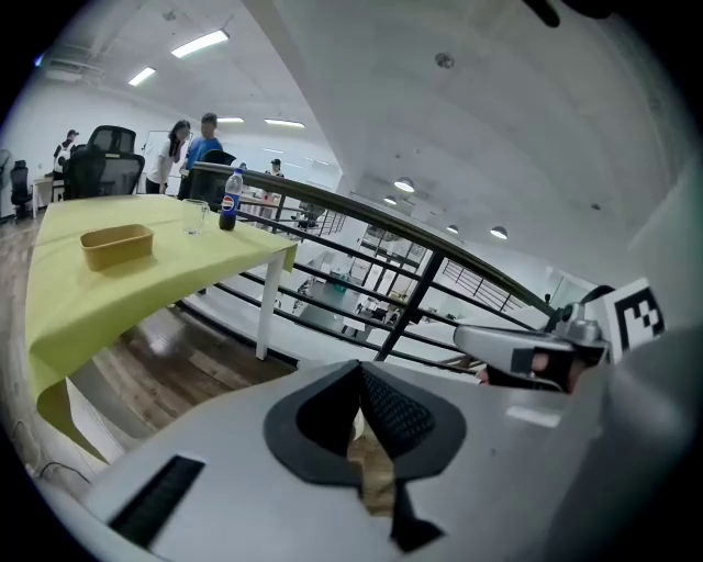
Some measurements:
<question>Depth of the surface at [263, 315] from the viewer?
[A] 0.4 m
[B] 0.8 m</question>
<answer>[B]</answer>
<question>Could you check if the surface at [401, 142] is closer to the camera than 2 m?
[A] Yes
[B] No</question>
<answer>[B]</answer>
<question>I'd like the distance from the camera to the surface at [370, 352].
[A] 0.6 m
[B] 1.2 m
[C] 2.2 m
[D] 0.3 m</question>
<answer>[B]</answer>
<question>How far from the camera would you say the surface at [486, 165] is?
[A] 1.4 m
[B] 4.7 m
[C] 0.8 m
[D] 2.6 m</question>
<answer>[D]</answer>
